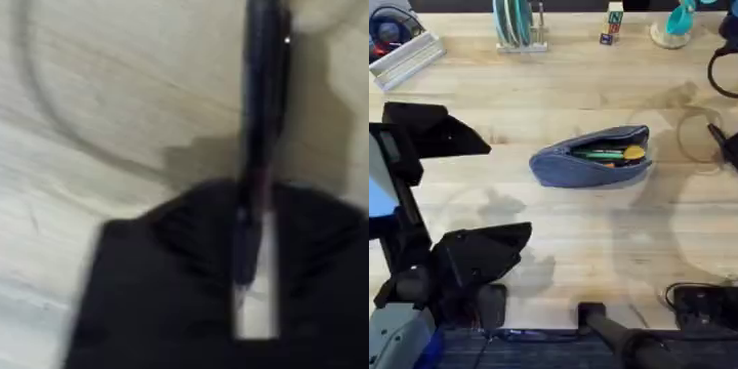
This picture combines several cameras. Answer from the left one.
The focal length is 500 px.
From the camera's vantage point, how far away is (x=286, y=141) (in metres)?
0.188

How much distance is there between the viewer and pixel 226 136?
0.191 metres

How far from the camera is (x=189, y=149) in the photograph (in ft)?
0.646

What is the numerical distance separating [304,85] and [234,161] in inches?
1.66

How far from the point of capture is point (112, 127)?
0.642ft

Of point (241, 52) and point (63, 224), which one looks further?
point (63, 224)

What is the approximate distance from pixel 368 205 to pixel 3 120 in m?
0.148

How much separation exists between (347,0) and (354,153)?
0.060 meters

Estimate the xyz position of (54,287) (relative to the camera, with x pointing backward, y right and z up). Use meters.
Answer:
(-0.250, -0.061, -0.049)

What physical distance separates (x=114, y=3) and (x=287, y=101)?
6.9cm

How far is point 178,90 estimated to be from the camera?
18.3cm

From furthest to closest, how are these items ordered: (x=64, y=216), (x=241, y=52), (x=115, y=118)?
(x=64, y=216) → (x=115, y=118) → (x=241, y=52)

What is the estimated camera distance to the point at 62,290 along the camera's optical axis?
251mm

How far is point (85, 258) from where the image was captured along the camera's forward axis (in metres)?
0.237

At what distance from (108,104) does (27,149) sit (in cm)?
4.0

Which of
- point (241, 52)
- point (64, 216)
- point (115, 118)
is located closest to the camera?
point (241, 52)

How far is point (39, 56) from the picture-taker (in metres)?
0.183

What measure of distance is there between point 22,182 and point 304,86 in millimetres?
121

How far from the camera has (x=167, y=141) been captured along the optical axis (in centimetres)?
19.6

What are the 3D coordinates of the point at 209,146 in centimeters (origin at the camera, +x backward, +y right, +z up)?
(-19.5, 1.0, 1.5)

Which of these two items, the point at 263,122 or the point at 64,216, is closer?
the point at 263,122

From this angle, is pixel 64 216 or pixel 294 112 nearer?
pixel 294 112

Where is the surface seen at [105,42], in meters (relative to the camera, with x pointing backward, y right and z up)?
(-0.177, -0.027, 0.049)
